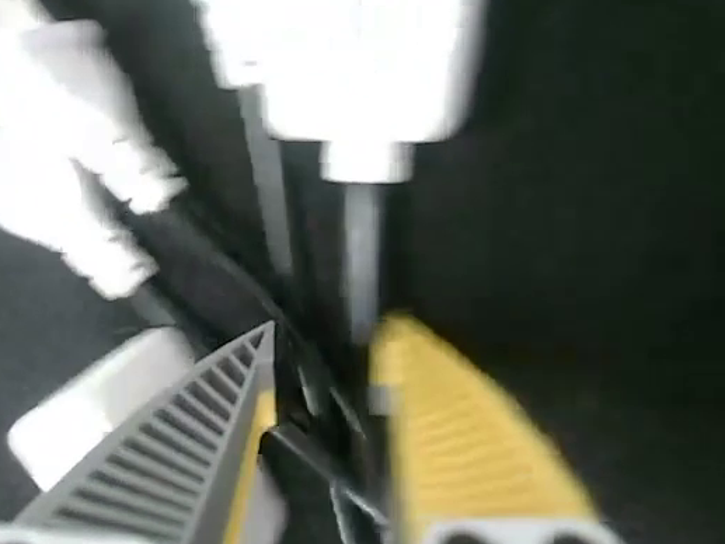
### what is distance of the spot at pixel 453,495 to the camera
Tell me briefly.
Somewhere near 8 cm.

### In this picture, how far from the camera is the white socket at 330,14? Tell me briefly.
That's 9 cm.

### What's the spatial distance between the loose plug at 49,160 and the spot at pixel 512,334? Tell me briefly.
Just about 9 cm.

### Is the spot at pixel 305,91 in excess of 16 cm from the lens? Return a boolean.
false

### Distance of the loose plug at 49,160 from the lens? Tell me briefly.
11 cm from the camera.

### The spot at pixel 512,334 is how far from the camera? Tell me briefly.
The spot at pixel 512,334 sits about 11 cm away.

